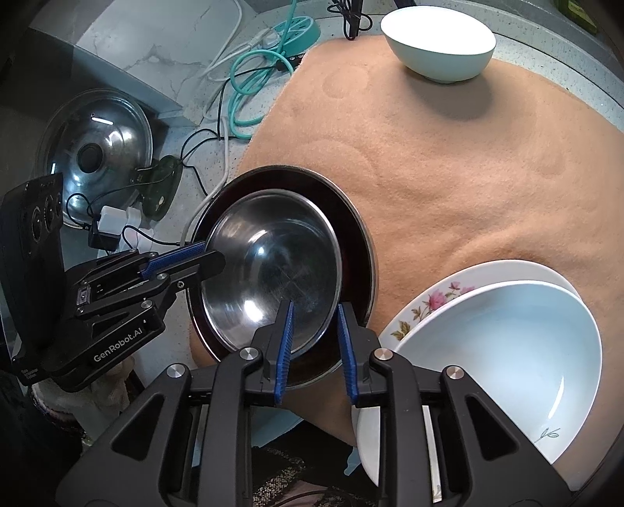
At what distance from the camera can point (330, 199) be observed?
0.430 feet

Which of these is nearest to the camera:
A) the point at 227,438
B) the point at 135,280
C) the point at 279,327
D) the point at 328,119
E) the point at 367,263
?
the point at 227,438

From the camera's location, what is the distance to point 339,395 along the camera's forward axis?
176mm

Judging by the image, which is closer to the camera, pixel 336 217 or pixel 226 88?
pixel 336 217

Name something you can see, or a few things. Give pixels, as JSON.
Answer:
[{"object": "steel pot lid", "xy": [97, 144]}, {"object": "plain white bowl", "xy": [503, 362]}]

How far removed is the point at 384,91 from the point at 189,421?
278 mm

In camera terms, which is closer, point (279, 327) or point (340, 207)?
point (279, 327)

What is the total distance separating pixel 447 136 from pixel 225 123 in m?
0.322

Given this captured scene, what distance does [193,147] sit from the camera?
0.381 meters

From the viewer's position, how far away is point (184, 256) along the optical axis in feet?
0.529

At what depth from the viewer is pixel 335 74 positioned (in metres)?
0.225

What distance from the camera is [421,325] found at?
0.372ft

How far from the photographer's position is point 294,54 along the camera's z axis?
312 mm

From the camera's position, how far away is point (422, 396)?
6.2 cm

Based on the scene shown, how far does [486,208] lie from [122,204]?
611mm

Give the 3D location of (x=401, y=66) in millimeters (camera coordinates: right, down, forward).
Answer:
(98, -193, 190)

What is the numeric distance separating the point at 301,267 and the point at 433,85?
0.215 meters

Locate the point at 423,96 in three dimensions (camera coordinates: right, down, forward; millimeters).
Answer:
(107, -143, 177)
